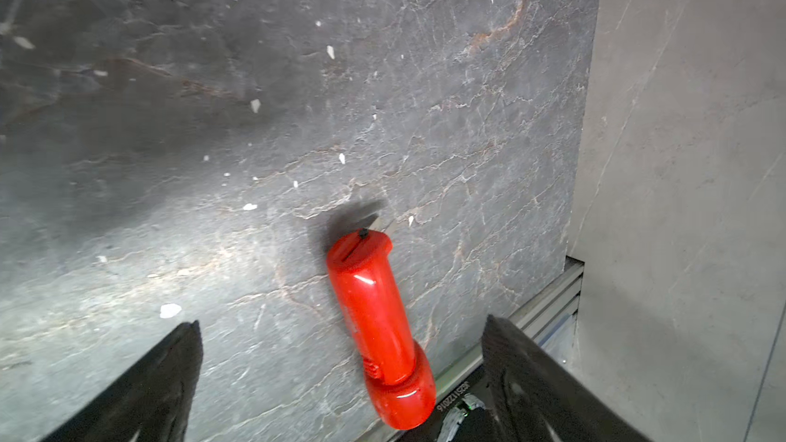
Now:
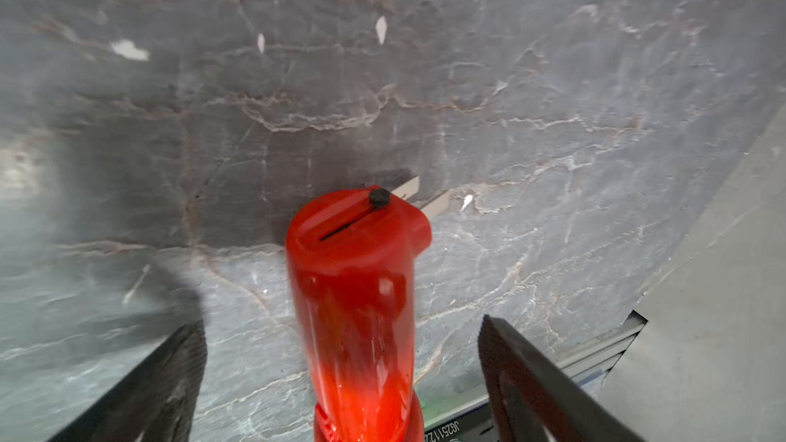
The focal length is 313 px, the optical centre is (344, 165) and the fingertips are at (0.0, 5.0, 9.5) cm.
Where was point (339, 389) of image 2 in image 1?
[374, 349]
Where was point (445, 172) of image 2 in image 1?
[392, 209]
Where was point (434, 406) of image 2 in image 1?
[444, 372]
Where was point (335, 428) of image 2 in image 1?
[377, 367]
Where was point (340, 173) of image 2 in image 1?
[341, 227]
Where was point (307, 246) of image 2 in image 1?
[336, 269]
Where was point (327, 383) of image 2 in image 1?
[368, 346]
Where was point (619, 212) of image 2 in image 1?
[511, 194]
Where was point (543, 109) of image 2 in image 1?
[433, 158]
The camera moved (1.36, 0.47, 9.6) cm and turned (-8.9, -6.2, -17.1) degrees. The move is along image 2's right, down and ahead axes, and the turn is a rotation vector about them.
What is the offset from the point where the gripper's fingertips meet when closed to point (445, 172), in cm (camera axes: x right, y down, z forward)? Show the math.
Match in image 1: (392, 209)
Lens distortion: small, but non-square pixels can throw off triangulation
Depth by eye ≈ 11.7 cm
Right of the camera = (x − centre x) × depth ÷ focal length = (445 − 344) × 11.7 ÷ 313 = 3.8 cm
Down from the camera = (y − centre y) × depth ÷ focal length = (172 − 165) × 11.7 ÷ 313 = 0.3 cm
Offset = (right, down, depth) − fingertips = (3.8, 0.3, 11.7) − (0.0, 5.0, 9.5) = (3.8, -4.7, 2.2) cm
Between the fingers? no
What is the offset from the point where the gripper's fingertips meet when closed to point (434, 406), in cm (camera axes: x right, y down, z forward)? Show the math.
Match in image 1: (444, 372)
Lens distortion: small
With the camera's turn undone = (444, 372) rotated by (8.9, 6.2, 17.1) degrees = (416, 336)
Parallax in y = 336 − 406 = -70 px
Pixels from centre = 336 − 165 = 171 px
Depth = (focal length × move down − pixels from centre × move ahead) ÷ parallax = (313 × 0.47 − 171 × 9.6) ÷ (-70) = (147.11 − 1641.6) ÷ (-70) = -1494.49 ÷ (-70) = 21.3 cm
Right of the camera ≈ 6.2 cm
Down from the camera ≈ 15.4 cm
Offset = (right, down, depth) − fingertips = (6.2, 15.4, 21.3) − (0.0, 5.0, 9.5) = (6.2, 10.4, 11.8) cm
Between the fingers? no
